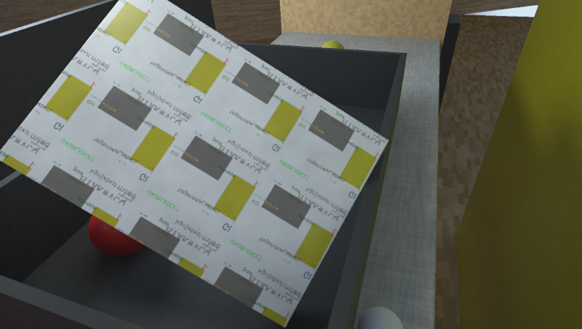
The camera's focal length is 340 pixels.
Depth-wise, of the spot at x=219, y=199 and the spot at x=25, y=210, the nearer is the spot at x=219, y=199.
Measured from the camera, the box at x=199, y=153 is 32.7 cm away.
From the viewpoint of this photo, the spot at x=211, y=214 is 32.2 cm away.
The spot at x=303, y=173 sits 33.9 cm from the camera.
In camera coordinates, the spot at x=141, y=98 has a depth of 32.6 cm.
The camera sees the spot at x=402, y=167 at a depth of 56.1 cm.
